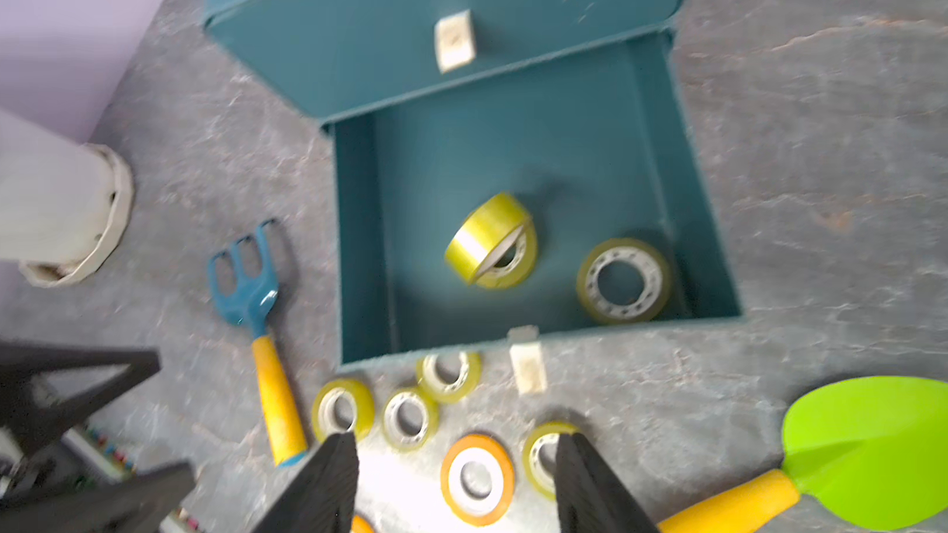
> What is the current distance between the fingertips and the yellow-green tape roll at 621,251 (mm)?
roughly 161 millimeters
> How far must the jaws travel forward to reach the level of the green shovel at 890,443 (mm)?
roughly 93 millimeters
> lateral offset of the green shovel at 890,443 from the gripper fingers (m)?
right 0.255 meters
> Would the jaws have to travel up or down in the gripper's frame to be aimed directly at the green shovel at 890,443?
down
